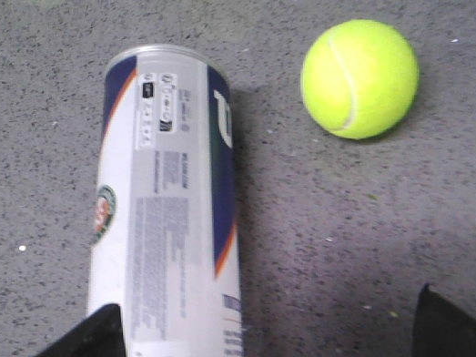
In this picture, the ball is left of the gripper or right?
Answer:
Right
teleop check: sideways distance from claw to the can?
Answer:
Left: 4.7 cm
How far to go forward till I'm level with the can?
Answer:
8.8 cm
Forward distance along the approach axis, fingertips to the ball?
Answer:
15.4 cm
